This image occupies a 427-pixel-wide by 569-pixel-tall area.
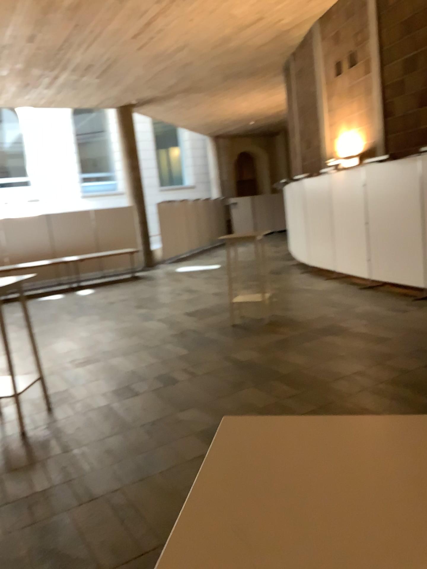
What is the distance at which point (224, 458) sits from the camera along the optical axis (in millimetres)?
755

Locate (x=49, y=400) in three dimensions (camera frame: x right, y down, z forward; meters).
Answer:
(-1.45, 1.08, 4.23)

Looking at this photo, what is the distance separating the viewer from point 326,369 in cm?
427

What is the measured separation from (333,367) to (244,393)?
89 cm

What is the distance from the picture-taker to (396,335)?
16.0 ft

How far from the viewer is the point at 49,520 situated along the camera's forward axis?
101 inches

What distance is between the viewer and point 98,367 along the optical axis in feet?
16.3

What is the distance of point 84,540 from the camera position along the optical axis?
7.79 ft

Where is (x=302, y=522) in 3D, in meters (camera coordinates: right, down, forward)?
(0.11, 0.30, 0.59)

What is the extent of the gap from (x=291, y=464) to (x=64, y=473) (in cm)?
274

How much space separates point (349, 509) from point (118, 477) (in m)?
2.62

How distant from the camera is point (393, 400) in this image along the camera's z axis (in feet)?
11.6

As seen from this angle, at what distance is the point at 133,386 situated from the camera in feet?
14.4

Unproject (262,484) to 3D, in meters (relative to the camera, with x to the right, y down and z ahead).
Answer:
(0.07, 0.29, 0.68)

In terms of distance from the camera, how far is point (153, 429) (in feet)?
11.7

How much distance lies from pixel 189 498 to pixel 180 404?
3385 millimetres
